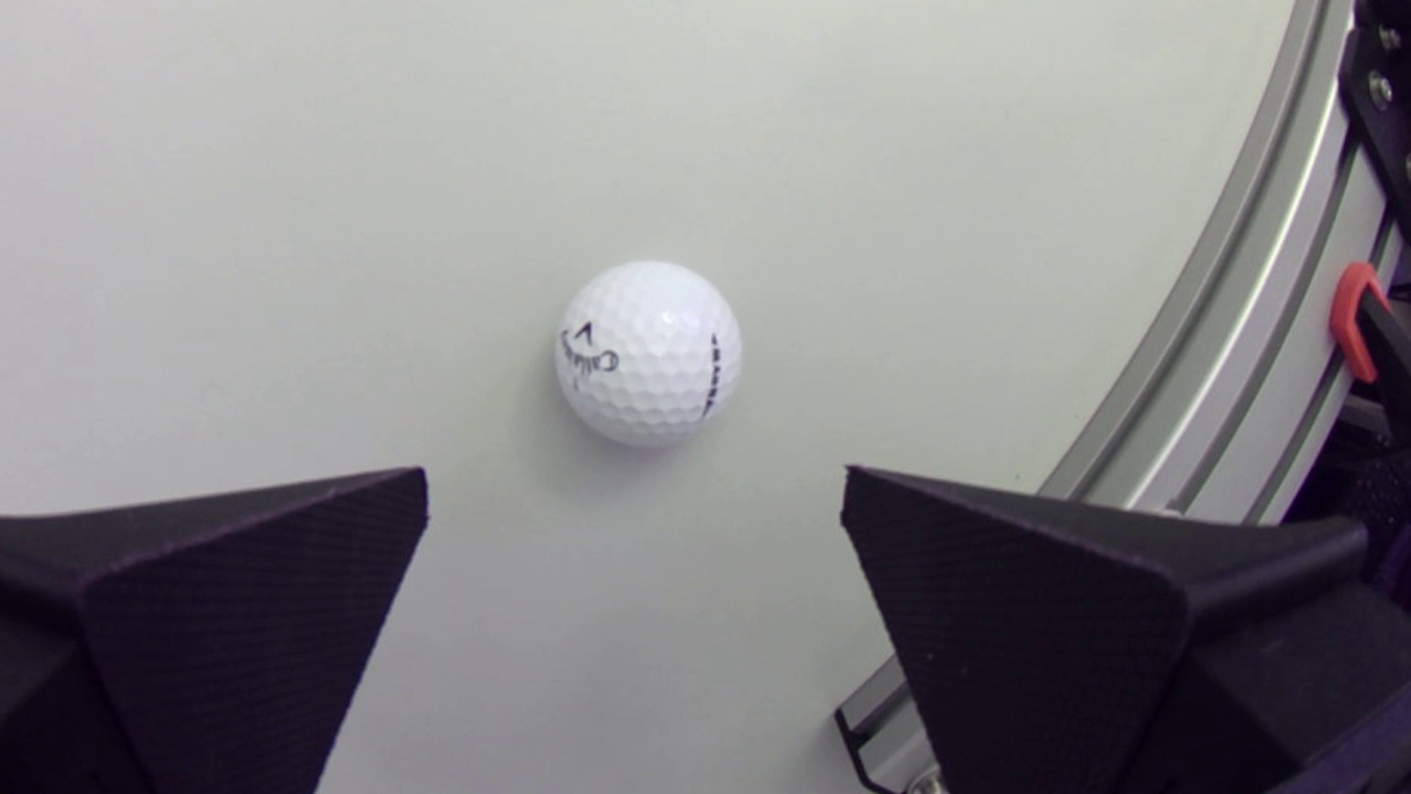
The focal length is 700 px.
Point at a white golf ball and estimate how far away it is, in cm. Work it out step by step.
Pixel: (648, 351)
Edges: (580, 420), (714, 286)
Apparent size = sqrt((714 - 580)^2 + (420 - 286)^2) = 190 px
Real size ≈ 4.2 cm
Depth = focal length * real size / apparent size = 700 * 4.2 / 190 = 15.5 cm
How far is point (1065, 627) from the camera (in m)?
0.05
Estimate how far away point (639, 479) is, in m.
0.19
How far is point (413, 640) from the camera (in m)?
0.20
